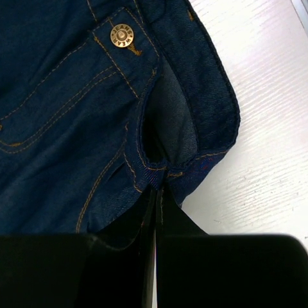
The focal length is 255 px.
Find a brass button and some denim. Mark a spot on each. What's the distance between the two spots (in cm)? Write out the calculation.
Brass button: pixel (122, 35), depth ≈ 23.0 cm
Denim: pixel (58, 96), depth ≈ 25.2 cm
Gap in the image plane ≈ 8.5 cm
Depth gap = 25.2 − 23.0 = 2.2 cm
Straight-line distance = √(gap in the image plane² + depth gap²) = √(8.5² + 2.2²) = 8.8 cm
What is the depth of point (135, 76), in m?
0.235
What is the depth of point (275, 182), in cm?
23.5
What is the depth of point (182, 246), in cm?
3.2
